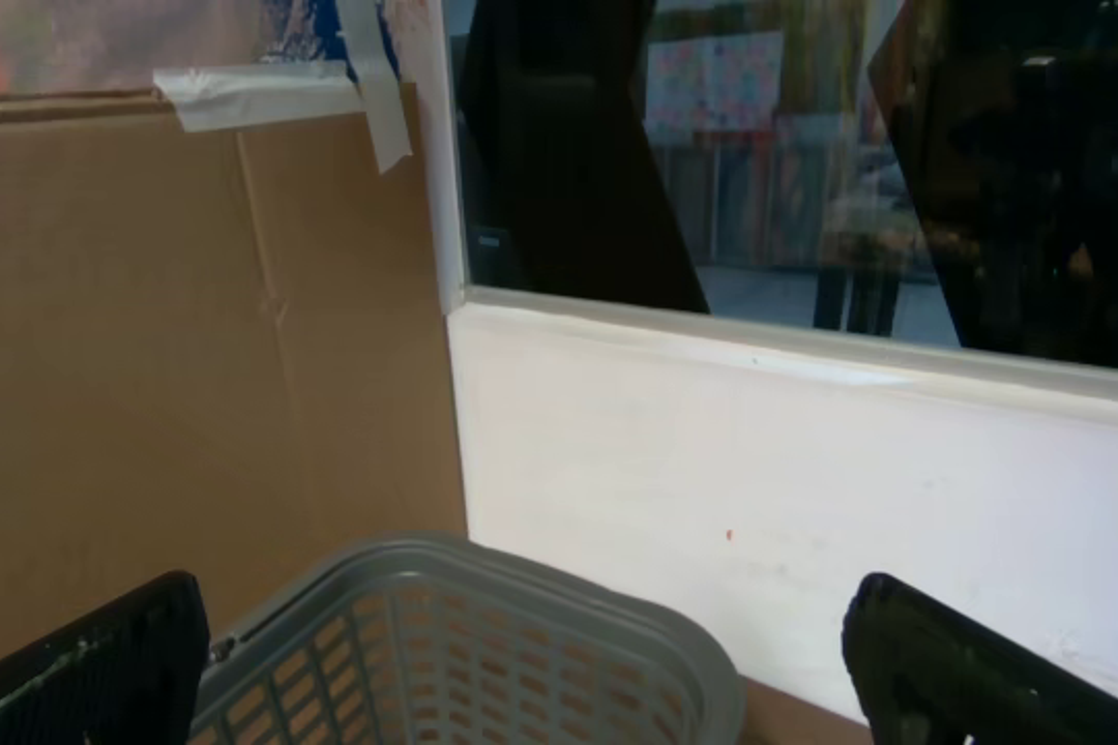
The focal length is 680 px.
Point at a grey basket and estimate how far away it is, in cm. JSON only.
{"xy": [435, 642], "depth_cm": 51.8}
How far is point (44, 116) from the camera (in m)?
0.43
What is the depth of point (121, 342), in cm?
49.6
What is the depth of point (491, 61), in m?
0.71
